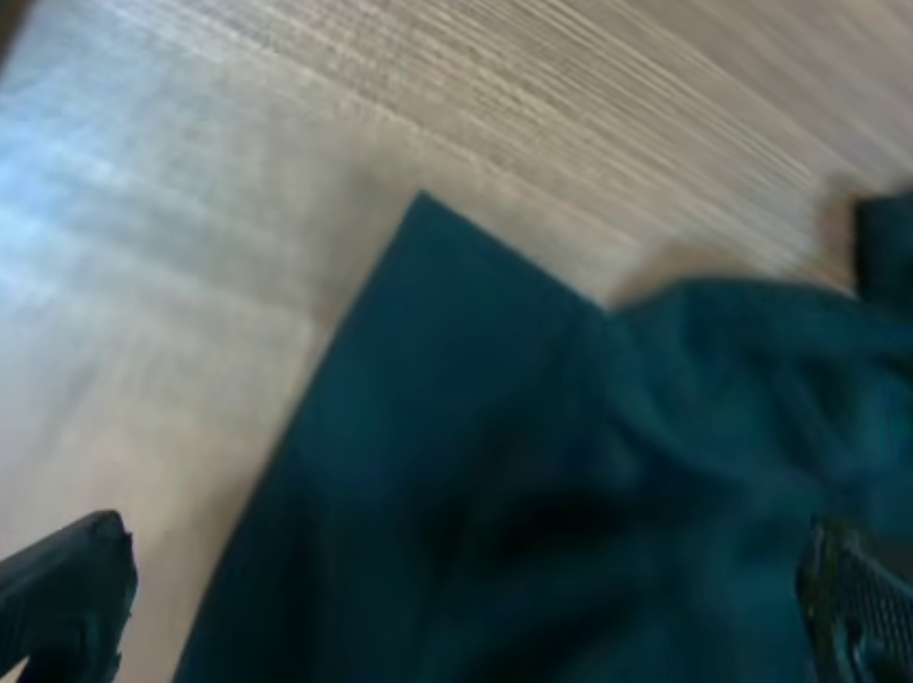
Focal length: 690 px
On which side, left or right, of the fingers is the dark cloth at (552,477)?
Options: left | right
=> right
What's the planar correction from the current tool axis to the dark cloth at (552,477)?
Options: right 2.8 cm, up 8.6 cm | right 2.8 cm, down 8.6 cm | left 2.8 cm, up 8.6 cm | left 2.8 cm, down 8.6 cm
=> right 2.8 cm, down 8.6 cm
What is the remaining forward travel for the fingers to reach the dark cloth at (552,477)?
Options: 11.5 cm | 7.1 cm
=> 11.5 cm
